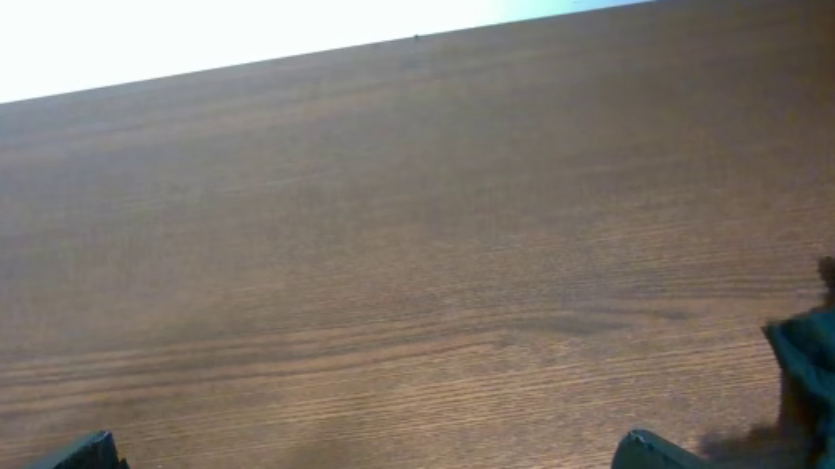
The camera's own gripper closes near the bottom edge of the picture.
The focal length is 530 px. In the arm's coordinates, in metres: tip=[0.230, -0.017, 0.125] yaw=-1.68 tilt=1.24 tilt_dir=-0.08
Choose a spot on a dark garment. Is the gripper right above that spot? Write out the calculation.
Dark garment: at (830, 343)
Spot straight below the gripper: below the image
Gap right in the image ≈ 0.205 m
Gap up in the image ≈ 0.109 m
Image right, in the arm's axes = (cos(yaw), sin(yaw)) = (cos(-1.68), sin(-1.68)) = (-0.109, -0.994)
Image up, in the arm's axes = (-sin(yaw), cos(yaw)) = (0.994, -0.109)
Move = gap right * image right + gap up * image up = 0.205 * (-0.109, -0.994) + 0.109 * (0.994, -0.109) = (0.086, -0.216) m
New position = tip + move = (0.230, -0.017) + (0.086, -0.216) = (0.316, -0.233) m
Distance to move = sqrt(0.086^2 + (-0.216)^2) = 0.232 m
Lined up (within 0.02 m)? 0.232 >= 0.02, so no
